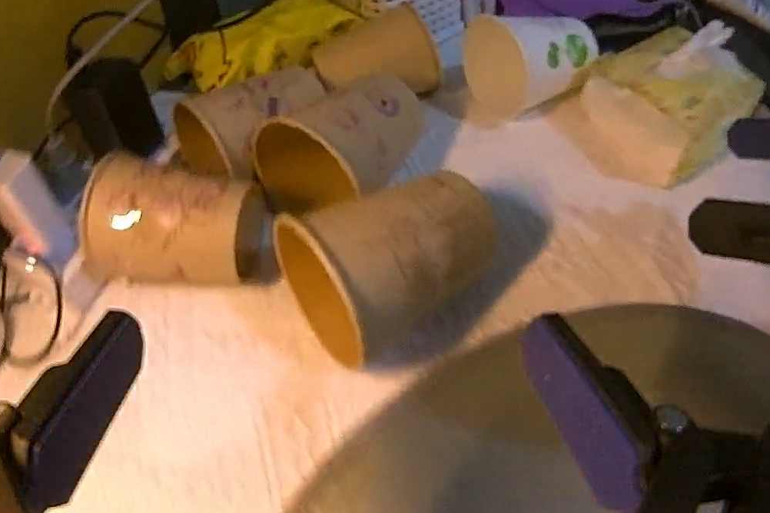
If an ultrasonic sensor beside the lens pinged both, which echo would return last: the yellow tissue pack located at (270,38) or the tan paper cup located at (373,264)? the yellow tissue pack
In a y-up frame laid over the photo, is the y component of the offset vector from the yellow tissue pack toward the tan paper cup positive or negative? negative
